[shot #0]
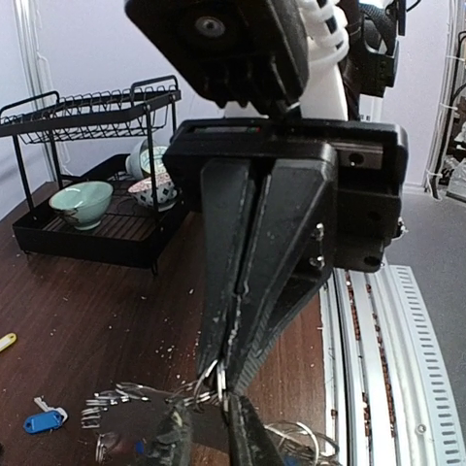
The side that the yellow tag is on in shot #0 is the left.
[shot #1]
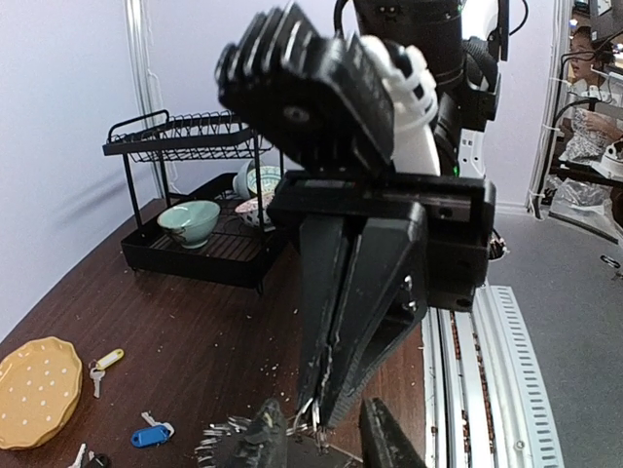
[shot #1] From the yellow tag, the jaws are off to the right as seen in the photo.
